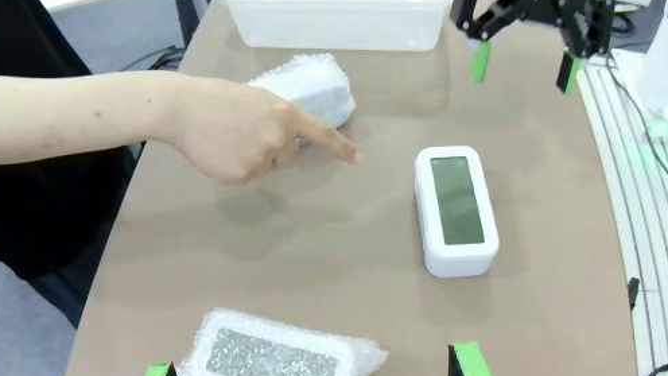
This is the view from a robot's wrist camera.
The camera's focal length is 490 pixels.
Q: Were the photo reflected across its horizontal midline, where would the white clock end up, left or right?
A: right
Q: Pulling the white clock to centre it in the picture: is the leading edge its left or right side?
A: left
